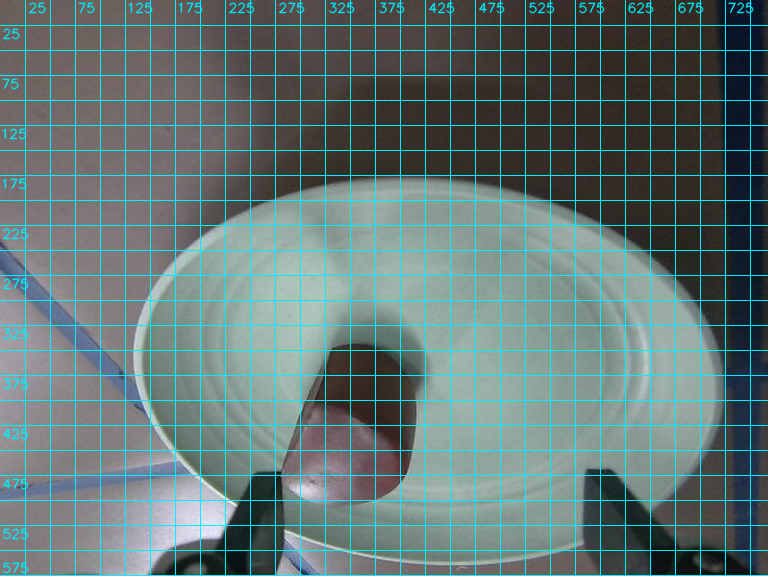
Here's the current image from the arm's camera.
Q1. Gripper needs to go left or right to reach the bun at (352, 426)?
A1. left

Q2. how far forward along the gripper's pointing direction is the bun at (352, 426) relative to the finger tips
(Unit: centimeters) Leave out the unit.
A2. 1.9

